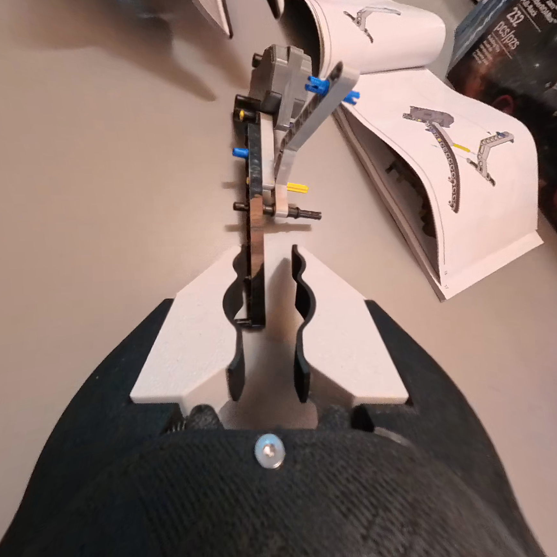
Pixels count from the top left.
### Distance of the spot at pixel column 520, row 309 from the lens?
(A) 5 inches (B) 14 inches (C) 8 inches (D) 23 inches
C

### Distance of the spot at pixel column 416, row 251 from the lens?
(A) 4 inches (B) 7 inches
B

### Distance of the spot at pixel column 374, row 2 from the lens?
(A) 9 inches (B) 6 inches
A

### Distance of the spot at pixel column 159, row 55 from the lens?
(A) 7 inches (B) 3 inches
A

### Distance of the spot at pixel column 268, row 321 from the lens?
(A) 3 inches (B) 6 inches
B

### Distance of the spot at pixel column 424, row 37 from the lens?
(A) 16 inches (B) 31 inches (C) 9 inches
C

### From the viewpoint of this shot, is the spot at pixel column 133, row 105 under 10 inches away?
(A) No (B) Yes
B

